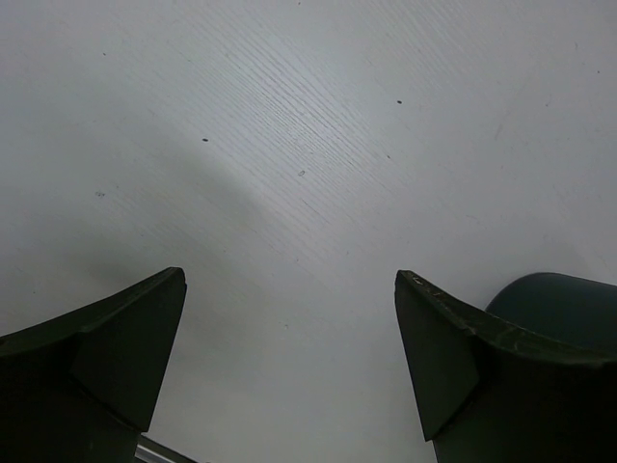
Q: How far are point x=232, y=187 and point x=488, y=264 from each other in millimetres?
A: 248
Q: What depth would a depth sensor at the camera report for point x=75, y=122 in millimetres?
A: 242
Q: what is distance of point x=161, y=184 to the camera
[millimetres]
A: 263
Q: Who's farther from the camera here, point x=396, y=333 or point x=232, y=187?
A: point x=396, y=333
